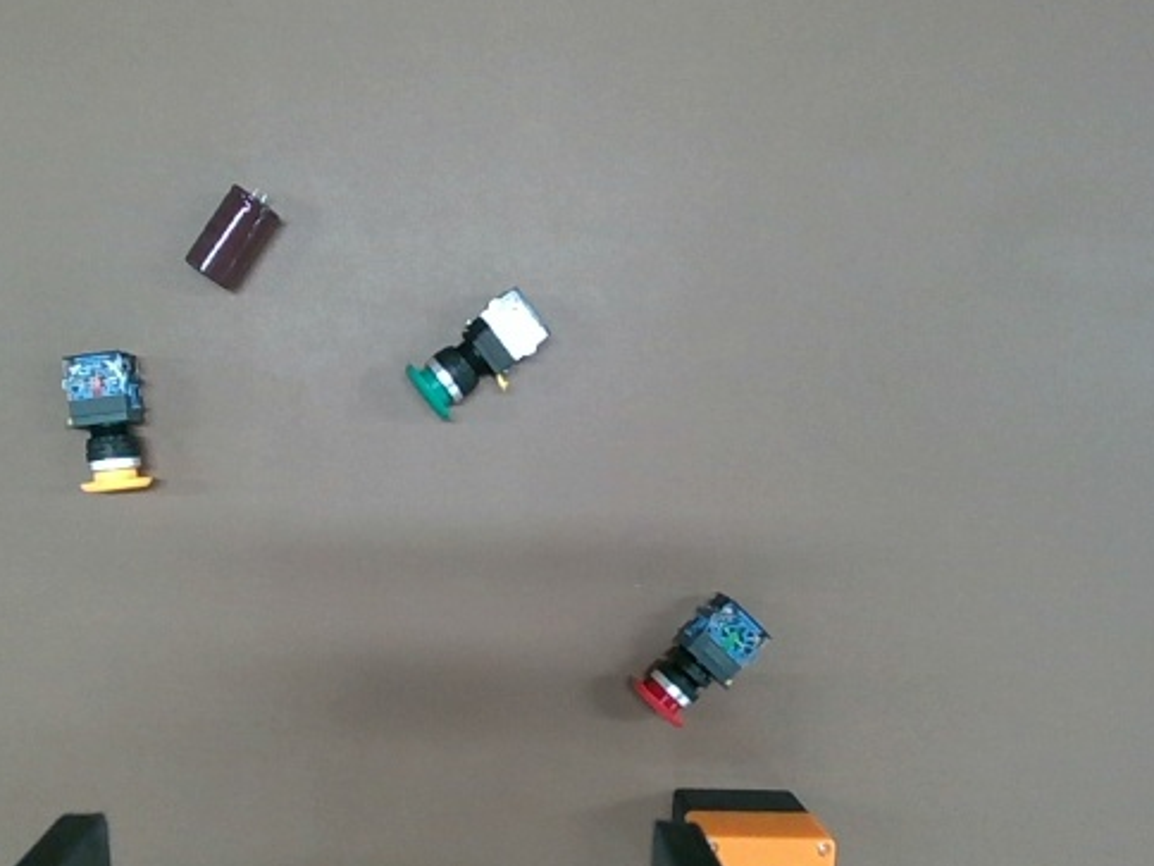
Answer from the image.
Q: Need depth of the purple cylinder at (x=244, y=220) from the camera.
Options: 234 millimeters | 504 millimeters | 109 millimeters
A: 504 millimeters
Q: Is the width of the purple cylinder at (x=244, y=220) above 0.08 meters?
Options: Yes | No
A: No
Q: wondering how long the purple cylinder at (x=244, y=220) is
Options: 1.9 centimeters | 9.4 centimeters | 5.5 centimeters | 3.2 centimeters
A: 5.5 centimeters
